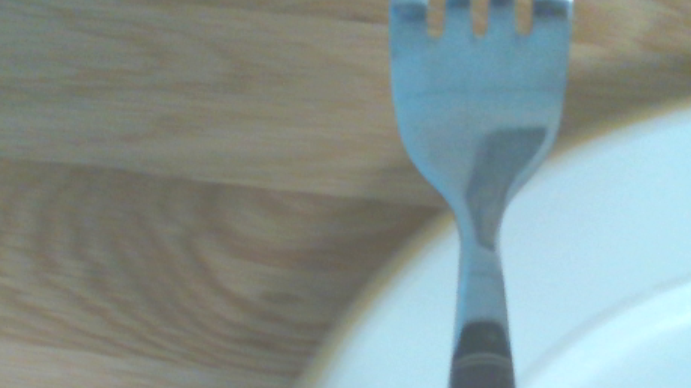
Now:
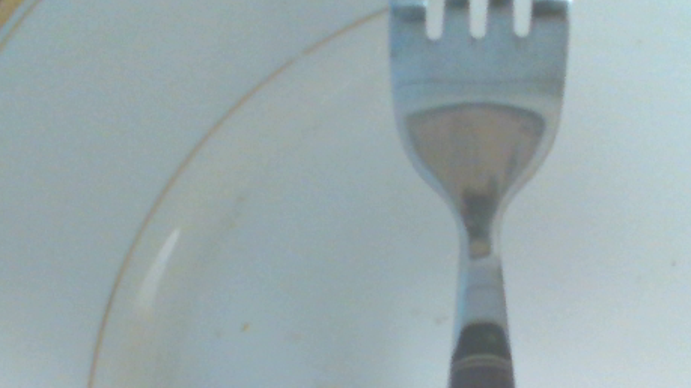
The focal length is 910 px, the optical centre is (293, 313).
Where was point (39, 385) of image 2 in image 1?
out of view
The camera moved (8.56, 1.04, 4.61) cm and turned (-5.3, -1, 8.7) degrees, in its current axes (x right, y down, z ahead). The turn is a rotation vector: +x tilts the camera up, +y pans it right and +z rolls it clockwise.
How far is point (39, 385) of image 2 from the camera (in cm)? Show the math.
Match in image 1: out of view, so can't triangulate
Depth ≈ 16.6 cm
